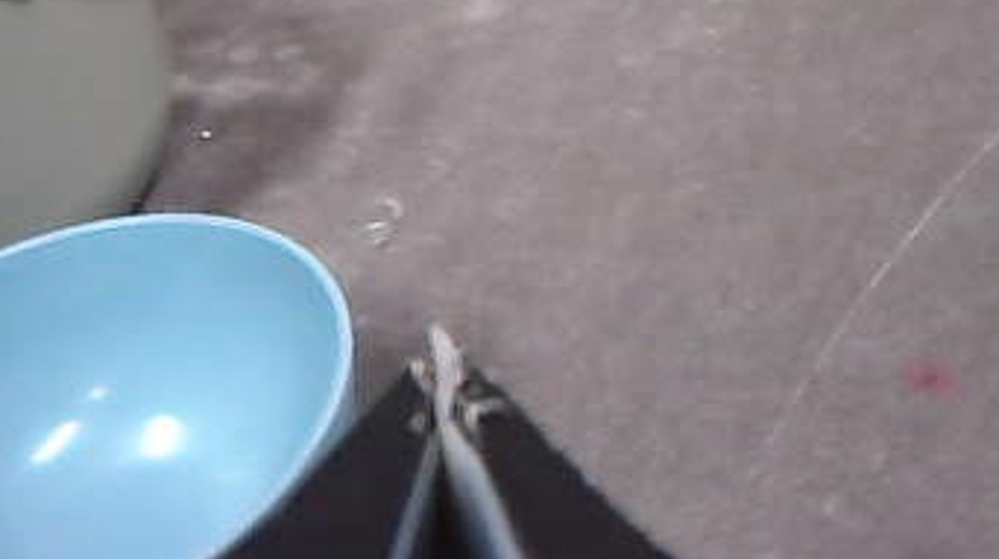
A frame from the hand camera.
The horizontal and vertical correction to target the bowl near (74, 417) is 84 mm to the left and 95 mm down.
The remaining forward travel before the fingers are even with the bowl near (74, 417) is 144 mm.
